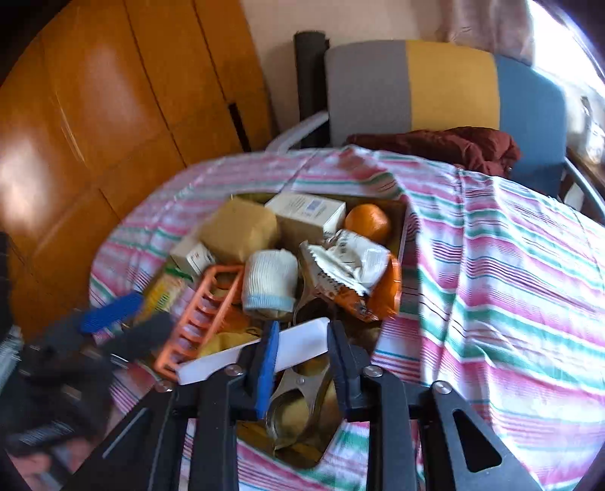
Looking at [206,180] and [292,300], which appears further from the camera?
[206,180]

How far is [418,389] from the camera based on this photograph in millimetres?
70

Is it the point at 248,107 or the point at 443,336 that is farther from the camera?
the point at 248,107

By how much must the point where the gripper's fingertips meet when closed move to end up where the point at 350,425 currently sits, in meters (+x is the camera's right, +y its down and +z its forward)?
(0.039, 0.093, 0.023)

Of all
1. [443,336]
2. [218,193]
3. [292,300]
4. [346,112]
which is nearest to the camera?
[443,336]

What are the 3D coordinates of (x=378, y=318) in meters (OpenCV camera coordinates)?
(0.058, 0.040, 0.165)

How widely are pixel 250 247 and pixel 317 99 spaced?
1042 millimetres

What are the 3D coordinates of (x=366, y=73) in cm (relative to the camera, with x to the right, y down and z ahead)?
(27.2, -79.7, 69.7)

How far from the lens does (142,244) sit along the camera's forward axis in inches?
16.94

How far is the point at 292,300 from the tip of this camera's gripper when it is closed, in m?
0.099

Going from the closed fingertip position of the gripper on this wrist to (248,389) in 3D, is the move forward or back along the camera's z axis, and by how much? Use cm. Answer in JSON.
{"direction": "back", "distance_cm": 5.6}

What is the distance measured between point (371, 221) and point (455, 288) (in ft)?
0.384

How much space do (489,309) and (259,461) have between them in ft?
0.895

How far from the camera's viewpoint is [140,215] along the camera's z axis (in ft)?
1.836

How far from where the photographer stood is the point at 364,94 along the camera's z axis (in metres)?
0.763

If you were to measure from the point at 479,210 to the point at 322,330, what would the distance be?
1.041 feet

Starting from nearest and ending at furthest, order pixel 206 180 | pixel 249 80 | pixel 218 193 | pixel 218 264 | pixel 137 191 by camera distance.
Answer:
pixel 218 264 → pixel 218 193 → pixel 206 180 → pixel 137 191 → pixel 249 80

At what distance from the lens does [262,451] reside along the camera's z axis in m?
0.159

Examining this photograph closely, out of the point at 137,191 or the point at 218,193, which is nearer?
the point at 218,193

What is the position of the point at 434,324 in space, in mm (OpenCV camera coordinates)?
(119, 54, 180)

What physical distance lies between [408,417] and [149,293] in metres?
0.296

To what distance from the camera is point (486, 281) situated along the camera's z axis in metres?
0.202

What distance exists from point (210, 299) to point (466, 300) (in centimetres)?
28.0

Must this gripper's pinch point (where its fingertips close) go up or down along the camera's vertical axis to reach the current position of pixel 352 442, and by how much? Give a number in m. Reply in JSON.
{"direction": "down", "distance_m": 0.105}

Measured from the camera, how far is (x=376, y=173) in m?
0.359

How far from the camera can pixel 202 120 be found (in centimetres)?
87.2

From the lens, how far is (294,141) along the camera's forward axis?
74.4 cm
